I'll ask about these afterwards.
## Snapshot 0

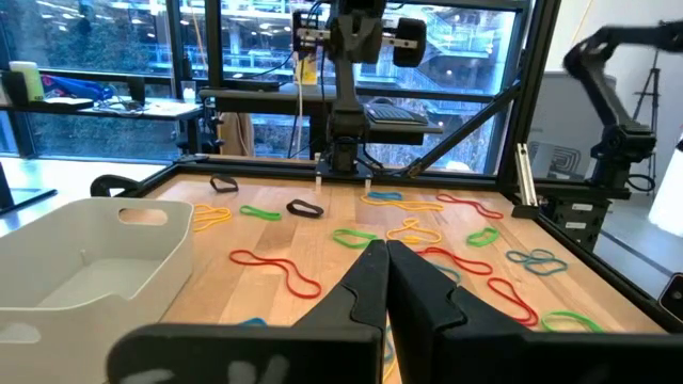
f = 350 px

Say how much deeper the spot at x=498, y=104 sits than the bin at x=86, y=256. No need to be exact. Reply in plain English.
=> The extra depth of the spot at x=498, y=104 over the bin at x=86, y=256 is 0.31 metres.
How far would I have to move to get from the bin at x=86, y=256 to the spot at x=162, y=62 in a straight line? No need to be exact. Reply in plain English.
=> In the real scene, the bin at x=86, y=256 and the spot at x=162, y=62 are separated by 2.76 metres, point to point.
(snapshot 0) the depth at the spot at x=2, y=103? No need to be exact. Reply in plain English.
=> The distance between the lens and the spot at x=2, y=103 is 1.50 metres.
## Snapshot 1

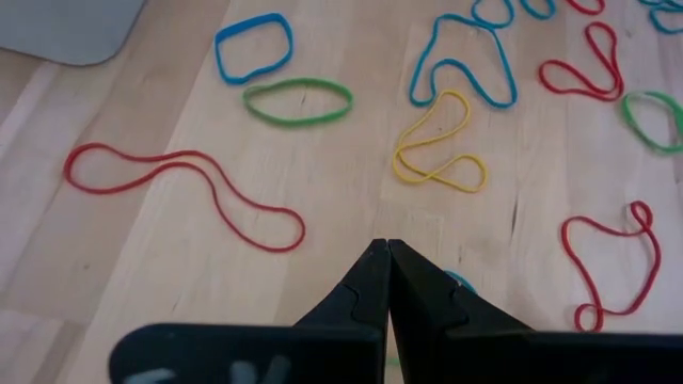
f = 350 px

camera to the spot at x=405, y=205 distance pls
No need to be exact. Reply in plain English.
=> From the lens, the spot at x=405, y=205 is about 0.23 metres away.
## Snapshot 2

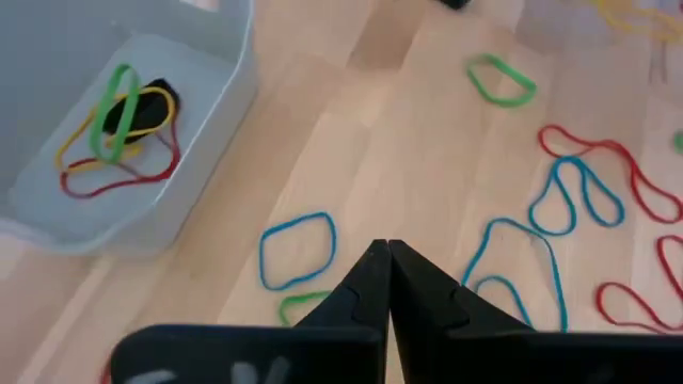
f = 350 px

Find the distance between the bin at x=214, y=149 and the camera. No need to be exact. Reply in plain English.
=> The bin at x=214, y=149 appears at a camera distance of 0.25 metres.
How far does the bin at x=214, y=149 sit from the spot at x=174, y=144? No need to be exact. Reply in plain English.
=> The spot at x=174, y=144 and the bin at x=214, y=149 sit about 0.04 metres from each other.
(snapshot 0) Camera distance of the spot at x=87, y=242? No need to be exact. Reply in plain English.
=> The spot at x=87, y=242 is at a depth of 0.40 metres.
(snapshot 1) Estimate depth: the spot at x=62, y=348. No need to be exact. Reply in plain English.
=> The distance from the camera to the spot at x=62, y=348 comes out to 0.17 metres.
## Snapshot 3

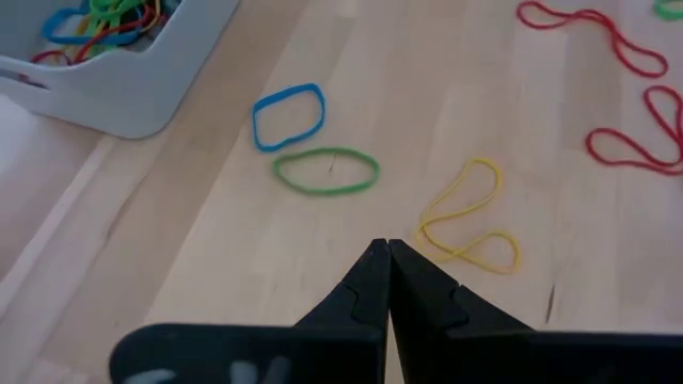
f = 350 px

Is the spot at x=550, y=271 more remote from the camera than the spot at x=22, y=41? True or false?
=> false
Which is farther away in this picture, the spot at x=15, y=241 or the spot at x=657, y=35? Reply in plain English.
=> As for the spot at x=15, y=241 and the spot at x=657, y=35, the farther away is the spot at x=657, y=35.
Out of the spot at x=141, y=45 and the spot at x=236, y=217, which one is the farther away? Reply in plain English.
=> Of the spot at x=141, y=45 and the spot at x=236, y=217, the one sitting further away is the spot at x=141, y=45.
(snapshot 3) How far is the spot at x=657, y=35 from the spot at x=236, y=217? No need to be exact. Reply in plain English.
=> The estimated distance from the spot at x=236, y=217 to the spot at x=657, y=35 is 0.40 metres.
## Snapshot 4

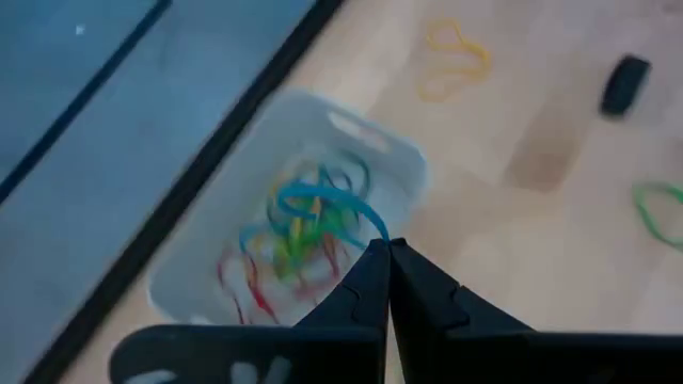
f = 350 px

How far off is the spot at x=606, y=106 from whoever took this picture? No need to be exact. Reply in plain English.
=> The spot at x=606, y=106 is at a depth of 0.32 metres.
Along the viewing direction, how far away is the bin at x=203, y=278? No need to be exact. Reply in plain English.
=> The bin at x=203, y=278 sits 0.31 metres from the camera.
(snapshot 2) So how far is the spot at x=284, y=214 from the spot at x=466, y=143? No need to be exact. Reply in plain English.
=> The segment joining the spot at x=284, y=214 and the spot at x=466, y=143 has a length of 0.17 metres.
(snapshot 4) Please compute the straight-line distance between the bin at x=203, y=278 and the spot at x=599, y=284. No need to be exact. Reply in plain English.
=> A straight line from the bin at x=203, y=278 to the spot at x=599, y=284 would be 0.34 metres long.
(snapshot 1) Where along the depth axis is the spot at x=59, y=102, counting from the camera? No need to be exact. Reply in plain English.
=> The distance from the camera to the spot at x=59, y=102 is 0.21 metres.
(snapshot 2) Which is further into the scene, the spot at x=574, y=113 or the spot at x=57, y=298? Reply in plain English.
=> As for the spot at x=574, y=113 and the spot at x=57, y=298, the farther away is the spot at x=574, y=113.
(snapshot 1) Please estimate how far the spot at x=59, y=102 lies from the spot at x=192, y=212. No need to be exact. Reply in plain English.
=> The real-world distance between the spot at x=59, y=102 and the spot at x=192, y=212 is approximately 0.11 metres.
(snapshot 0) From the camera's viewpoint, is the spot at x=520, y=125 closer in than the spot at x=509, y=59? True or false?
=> true
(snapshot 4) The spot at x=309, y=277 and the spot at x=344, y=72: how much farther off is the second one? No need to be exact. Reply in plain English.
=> Relative to the camera, the spot at x=344, y=72 is deeper than the spot at x=309, y=277 by 0.06 metres.
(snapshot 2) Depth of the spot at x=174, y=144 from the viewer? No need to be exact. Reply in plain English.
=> Measured from the camera, the spot at x=174, y=144 is 0.27 metres away.
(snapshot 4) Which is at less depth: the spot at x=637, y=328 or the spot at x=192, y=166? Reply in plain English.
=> Of the spot at x=637, y=328 and the spot at x=192, y=166, the one in front from the camera's view is the spot at x=637, y=328.
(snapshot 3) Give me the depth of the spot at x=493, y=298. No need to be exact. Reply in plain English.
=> The spot at x=493, y=298 is at a depth of 0.22 metres.
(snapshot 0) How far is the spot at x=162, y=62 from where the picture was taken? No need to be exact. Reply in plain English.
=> The distance from the camera to the spot at x=162, y=62 comes out to 2.67 metres.
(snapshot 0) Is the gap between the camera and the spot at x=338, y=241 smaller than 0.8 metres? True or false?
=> true
